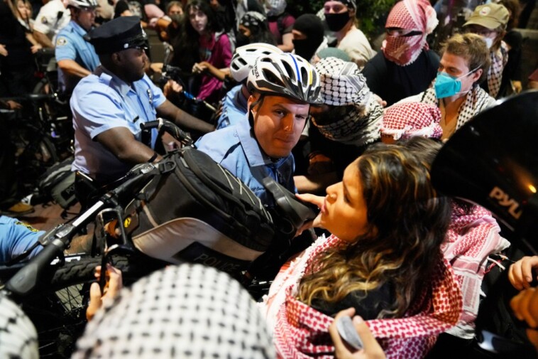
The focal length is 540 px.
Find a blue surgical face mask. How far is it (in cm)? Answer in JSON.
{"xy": [448, 84], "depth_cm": 222.2}
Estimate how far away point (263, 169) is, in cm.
179.2
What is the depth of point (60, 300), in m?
1.670
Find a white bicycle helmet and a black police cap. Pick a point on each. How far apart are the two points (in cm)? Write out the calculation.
White bicycle helmet: at (285, 77), depth ≈ 173.5 cm
Black police cap: at (118, 35), depth ≈ 220.3 cm
Gap in the image plane ≈ 71.5 cm
Depth gap = 220.3 − 173.5 = 46.8 cm
Total distance = √(gap in the image plane² + depth gap²) = √(71.5² + 46.8²) = 85.5 cm
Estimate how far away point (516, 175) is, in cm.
119.6
